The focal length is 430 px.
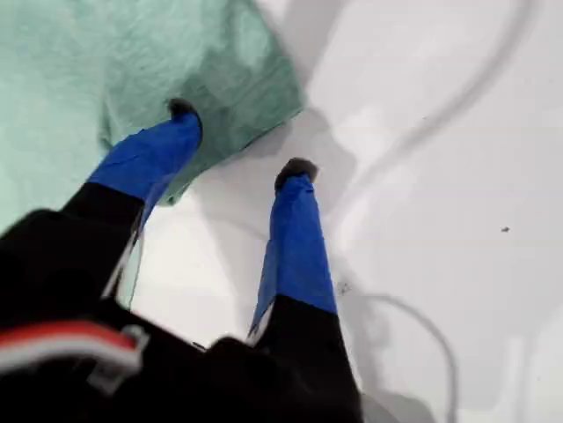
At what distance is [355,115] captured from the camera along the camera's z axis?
180mm

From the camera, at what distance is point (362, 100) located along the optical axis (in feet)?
0.58

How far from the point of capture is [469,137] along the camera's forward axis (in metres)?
0.17

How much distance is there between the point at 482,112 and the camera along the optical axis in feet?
0.54

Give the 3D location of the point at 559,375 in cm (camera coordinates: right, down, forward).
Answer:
(12.7, 7.4, 19.6)

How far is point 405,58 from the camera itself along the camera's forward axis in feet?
0.54

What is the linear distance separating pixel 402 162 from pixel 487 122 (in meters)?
0.04

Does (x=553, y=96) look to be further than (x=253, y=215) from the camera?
No

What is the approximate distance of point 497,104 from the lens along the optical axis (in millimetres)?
162

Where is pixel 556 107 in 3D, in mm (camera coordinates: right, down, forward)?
(99, -37, 156)

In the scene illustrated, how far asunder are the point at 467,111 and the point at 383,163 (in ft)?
0.12

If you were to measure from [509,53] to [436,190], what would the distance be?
57 mm

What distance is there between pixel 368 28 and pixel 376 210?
2.98 inches

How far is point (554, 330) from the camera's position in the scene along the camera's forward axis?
18.9cm

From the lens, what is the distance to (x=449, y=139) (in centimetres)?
17.3

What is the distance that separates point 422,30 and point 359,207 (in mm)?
76

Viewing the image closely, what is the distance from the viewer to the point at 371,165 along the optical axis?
7.36 inches

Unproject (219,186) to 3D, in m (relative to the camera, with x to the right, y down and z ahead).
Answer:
(-0.030, -0.013, 0.214)
